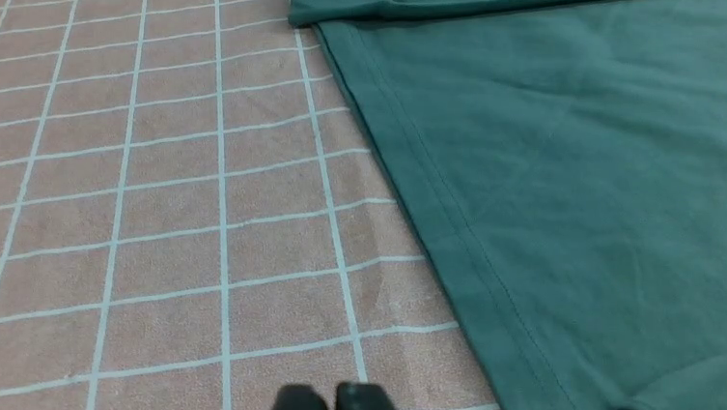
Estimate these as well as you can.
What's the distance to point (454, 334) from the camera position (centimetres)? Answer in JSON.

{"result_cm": 31.7}

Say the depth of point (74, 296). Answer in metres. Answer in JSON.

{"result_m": 0.349}

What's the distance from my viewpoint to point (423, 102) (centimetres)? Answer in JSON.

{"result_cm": 44.5}

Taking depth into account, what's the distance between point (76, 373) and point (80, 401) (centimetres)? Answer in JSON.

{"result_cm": 1.5}

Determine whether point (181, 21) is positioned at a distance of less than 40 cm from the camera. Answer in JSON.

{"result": false}

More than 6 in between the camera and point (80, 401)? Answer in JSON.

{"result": true}

